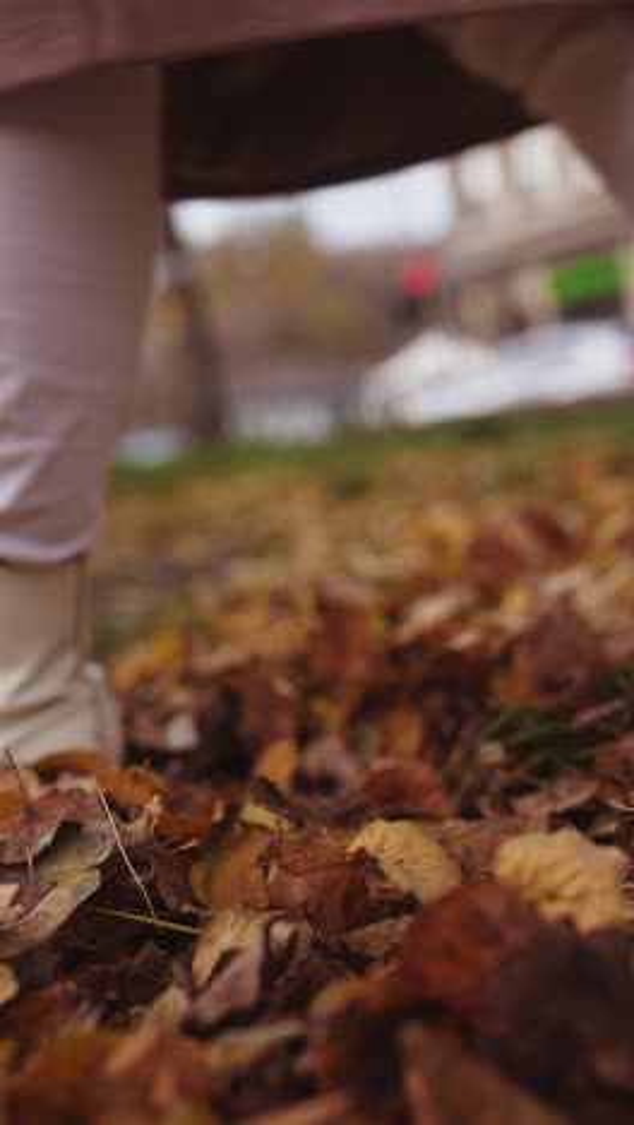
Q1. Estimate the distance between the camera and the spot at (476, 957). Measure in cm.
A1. About 96.7 centimeters.

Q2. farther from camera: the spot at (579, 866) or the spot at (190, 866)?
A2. The spot at (190, 866).

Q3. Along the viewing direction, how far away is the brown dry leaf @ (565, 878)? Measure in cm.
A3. About 105.7 centimeters.

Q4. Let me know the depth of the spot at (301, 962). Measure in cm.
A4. About 107.6 centimeters.

